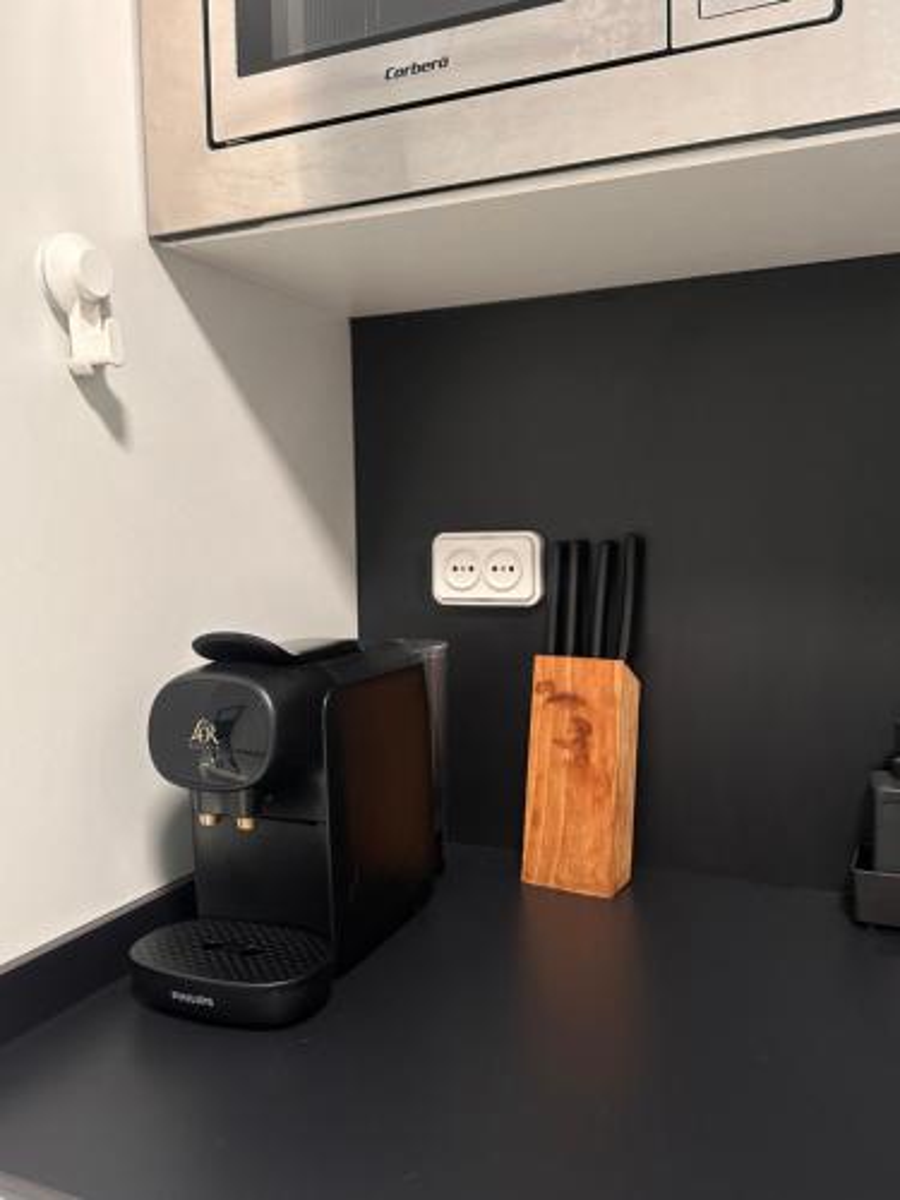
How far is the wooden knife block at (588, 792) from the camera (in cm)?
92.6
